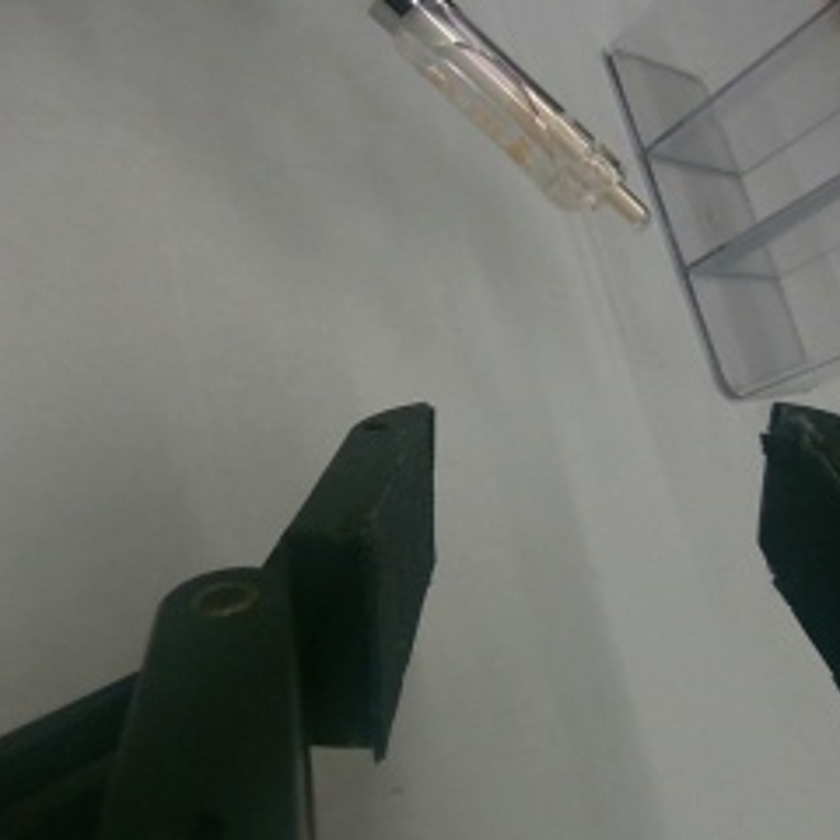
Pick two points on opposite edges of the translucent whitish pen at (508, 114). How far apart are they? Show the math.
True span ≈ 1.3 cm
Opposite edges: (487, 136), (536, 86)
Apparent span = √((536 - 487)² + (136 - 86)²) = 70 px
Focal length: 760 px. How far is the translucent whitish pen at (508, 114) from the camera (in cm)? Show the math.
Depth = focal length · true span / apparent span = 760 · 1.3 / 70 = 14.1 cm
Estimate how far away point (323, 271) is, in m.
0.157
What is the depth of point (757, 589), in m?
0.211
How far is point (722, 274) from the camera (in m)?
0.229
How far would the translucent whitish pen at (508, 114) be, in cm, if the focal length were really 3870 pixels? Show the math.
Depth = focal length · true span / apparent span = 3870 · 1.3 / 70 = 71.9 cm
